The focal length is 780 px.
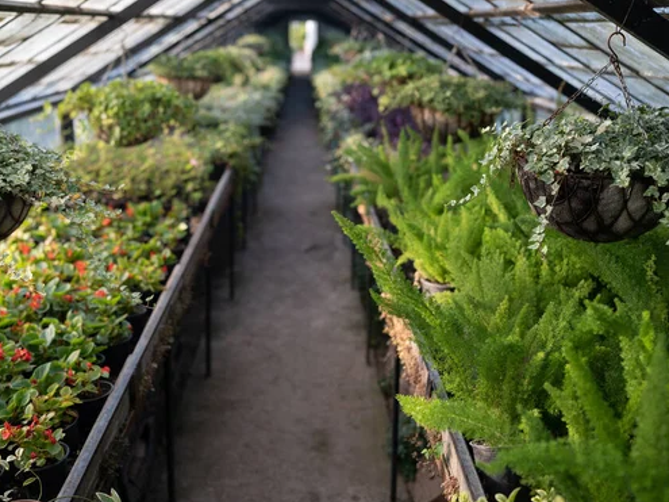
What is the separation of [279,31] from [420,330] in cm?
2250

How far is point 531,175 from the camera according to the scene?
1.81 m

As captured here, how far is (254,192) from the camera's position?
27.2 ft

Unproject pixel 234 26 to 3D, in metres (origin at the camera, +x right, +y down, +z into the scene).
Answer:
(-1.68, -3.77, 12.98)

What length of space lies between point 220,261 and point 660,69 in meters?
4.43

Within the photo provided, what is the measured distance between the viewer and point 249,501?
3441 mm

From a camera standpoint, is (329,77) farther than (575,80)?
Yes

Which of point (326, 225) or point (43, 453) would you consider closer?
point (43, 453)

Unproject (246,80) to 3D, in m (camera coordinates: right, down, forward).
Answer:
(-1.30, -2.51, 11.40)

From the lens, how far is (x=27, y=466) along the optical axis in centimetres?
195

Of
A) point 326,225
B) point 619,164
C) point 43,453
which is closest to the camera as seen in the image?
point 619,164

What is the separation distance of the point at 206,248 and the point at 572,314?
279cm

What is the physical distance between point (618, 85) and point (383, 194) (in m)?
1.11

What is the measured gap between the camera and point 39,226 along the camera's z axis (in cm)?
397

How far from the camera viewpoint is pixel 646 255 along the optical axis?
2212 mm

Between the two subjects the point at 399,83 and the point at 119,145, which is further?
the point at 399,83

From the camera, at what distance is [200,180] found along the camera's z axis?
17.2 ft

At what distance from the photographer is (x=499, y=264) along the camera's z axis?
95.8 inches

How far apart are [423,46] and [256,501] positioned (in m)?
5.34

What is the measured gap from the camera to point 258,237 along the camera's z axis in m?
7.69

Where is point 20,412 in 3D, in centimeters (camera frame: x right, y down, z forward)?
(-90, 46, 220)

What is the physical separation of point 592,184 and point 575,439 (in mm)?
543

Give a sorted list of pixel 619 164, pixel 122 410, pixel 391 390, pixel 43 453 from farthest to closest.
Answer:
pixel 391 390 → pixel 122 410 → pixel 43 453 → pixel 619 164
